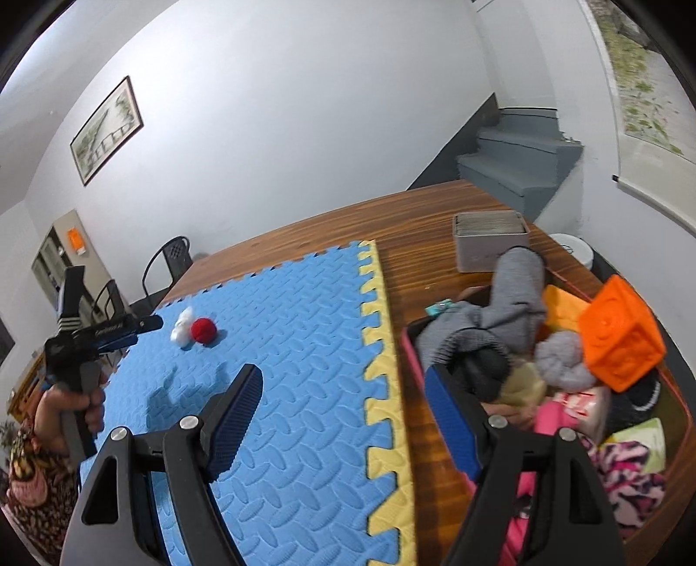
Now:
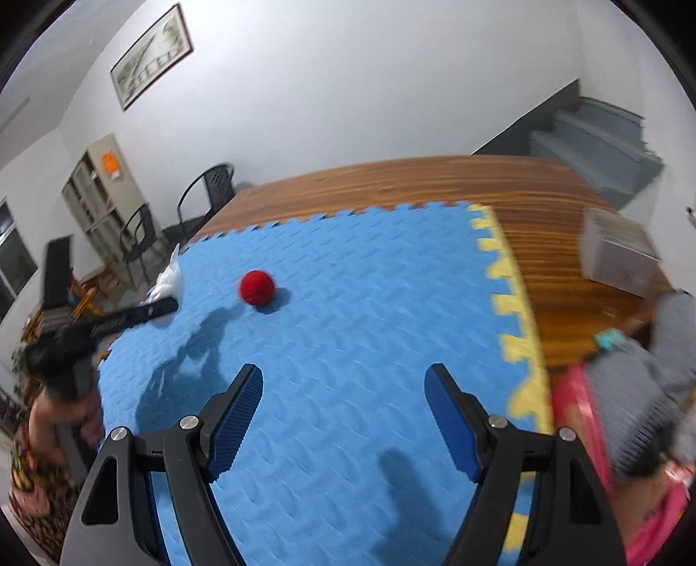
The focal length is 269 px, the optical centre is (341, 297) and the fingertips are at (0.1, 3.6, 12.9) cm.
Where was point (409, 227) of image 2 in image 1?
[310, 270]
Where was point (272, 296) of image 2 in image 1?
[214, 335]
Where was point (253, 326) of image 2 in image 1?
[203, 356]
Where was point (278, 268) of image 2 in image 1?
[219, 317]
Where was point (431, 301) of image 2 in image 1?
[315, 317]
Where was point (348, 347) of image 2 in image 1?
[260, 356]
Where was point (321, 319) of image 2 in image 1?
[245, 343]
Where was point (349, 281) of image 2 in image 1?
[264, 316]
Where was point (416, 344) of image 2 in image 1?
[301, 346]
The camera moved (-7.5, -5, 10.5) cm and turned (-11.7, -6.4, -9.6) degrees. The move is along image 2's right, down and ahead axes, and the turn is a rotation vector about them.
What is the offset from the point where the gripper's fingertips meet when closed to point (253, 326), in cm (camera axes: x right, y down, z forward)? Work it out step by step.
Same point in image 1: (203, 356)
Lens distortion: too large to triangulate
Depth ≈ 27.4 cm
Right of the camera ≈ -9.3 cm
Down from the camera ≈ 3.1 cm
From the fingertips = (right, down, depth) − fingertips = (-9.3, 3.1, 27.4) − (0.1, 3.6, 12.9) = (-9.4, -0.5, 14.5) cm
Between the fingers? no
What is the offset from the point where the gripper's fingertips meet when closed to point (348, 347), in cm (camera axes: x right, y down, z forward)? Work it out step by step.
Same point in image 1: (260, 356)
Lens distortion: too large to triangulate
Depth ≈ 22.4 cm
Right of the camera = (x − centre x) × depth / focal length = (348 − 341) × 22.4 / 269 = 0.6 cm
Down from the camera = (y − centre y) × depth / focal length = (347 − 297) × 22.4 / 269 = 4.2 cm
From the fingertips = (right, down, depth) − fingertips = (0.6, 4.2, 22.4) − (0.1, 3.6, 12.9) = (0.5, 0.6, 9.5) cm
Between the fingers? no
